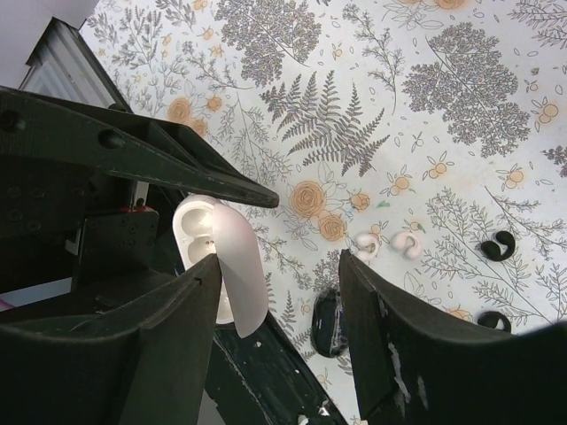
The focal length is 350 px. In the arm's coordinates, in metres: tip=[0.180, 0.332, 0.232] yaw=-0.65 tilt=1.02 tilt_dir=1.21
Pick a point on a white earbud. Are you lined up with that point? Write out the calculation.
White earbud: at (399, 243)
Where the gripper would land if it went straight down: (373, 253)
Offset right in the picture ~ 0.024 m
Offset up in the picture ~ 0.010 m
Picture right, in the arm's axes = (cos(yaw), sin(yaw)) = (cos(-0.65), sin(-0.65)) = (0.796, -0.605)
Picture up, in the arm's axes = (-sin(yaw), cos(yaw)) = (0.605, 0.796)
Move = offset right * picture right + offset up * picture up = 0.024 * (0.796, -0.605) + 0.010 * (0.605, 0.796) = (0.025, -0.007) m
New position = tip + move = (0.180, 0.332) + (0.025, -0.007) = (0.205, 0.325) m
Distance to move = sqrt(0.025**2 + (-0.007)**2) = 0.026 m
Lined up (within 0.02 m)? 0.026 >= 0.02, so no
